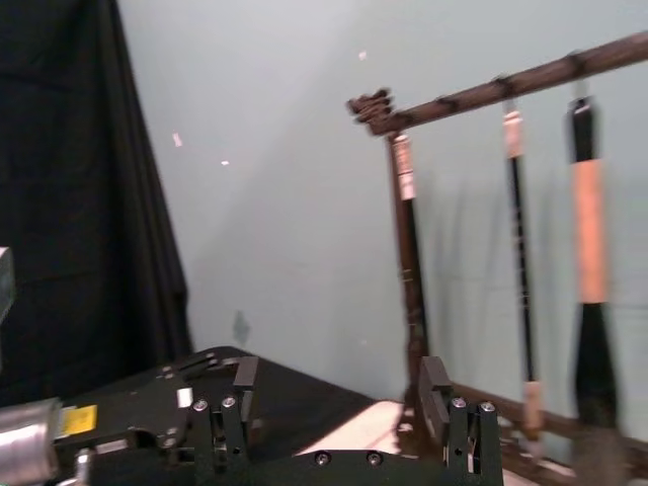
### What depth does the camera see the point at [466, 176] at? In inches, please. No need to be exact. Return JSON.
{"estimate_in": 16}

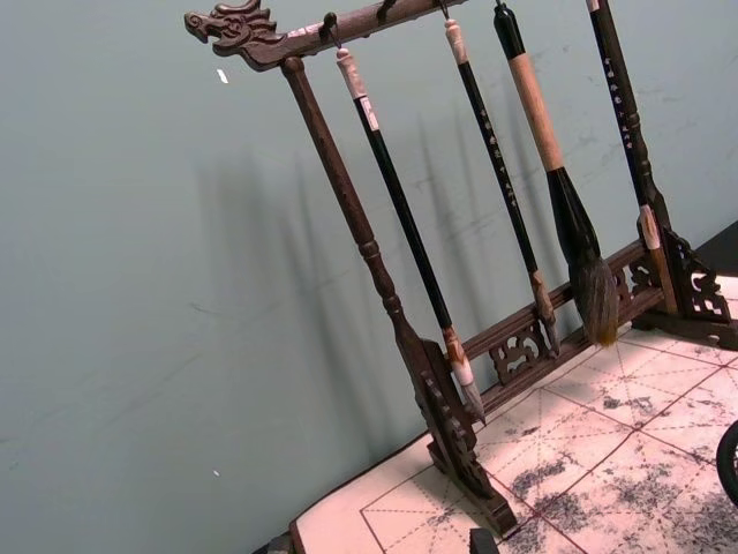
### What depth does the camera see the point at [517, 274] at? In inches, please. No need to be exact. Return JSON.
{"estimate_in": 17}

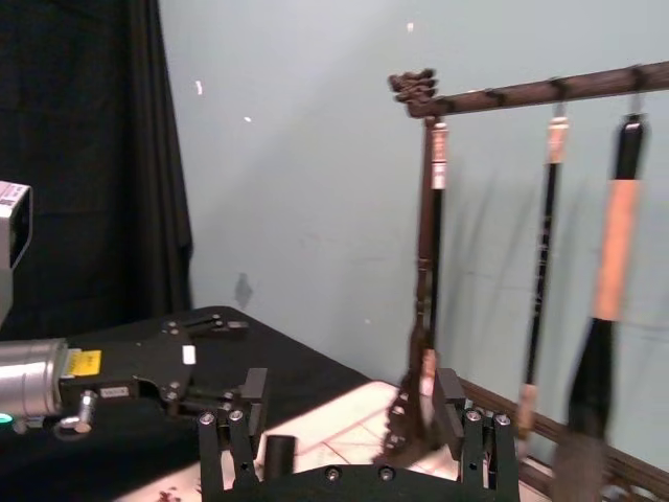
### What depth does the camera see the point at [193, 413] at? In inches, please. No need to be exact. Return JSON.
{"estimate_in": 12}

